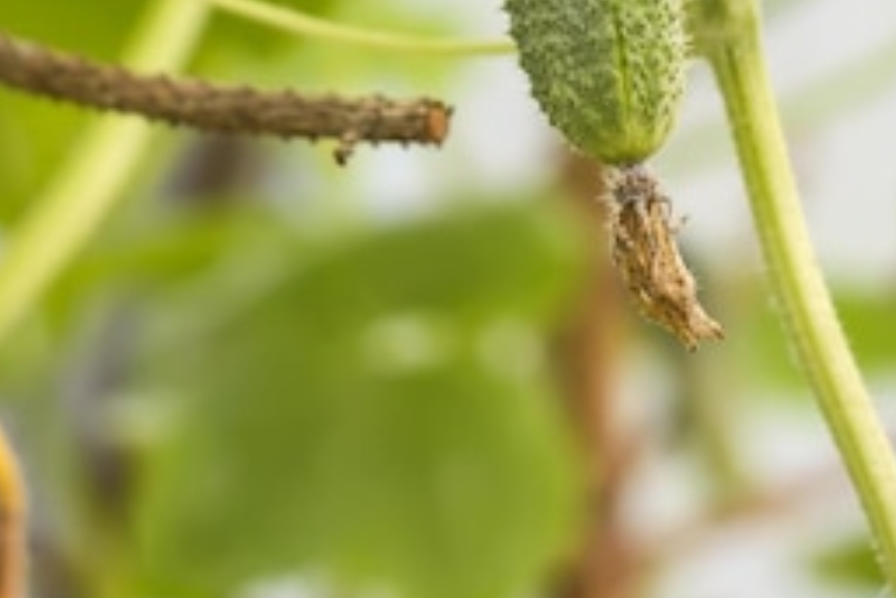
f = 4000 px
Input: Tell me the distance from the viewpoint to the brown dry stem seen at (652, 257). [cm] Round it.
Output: 51 cm.
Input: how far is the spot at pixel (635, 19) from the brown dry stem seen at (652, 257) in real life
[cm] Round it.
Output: 4 cm.
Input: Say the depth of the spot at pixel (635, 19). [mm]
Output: 490 mm.
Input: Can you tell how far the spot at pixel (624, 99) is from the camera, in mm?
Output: 491 mm.
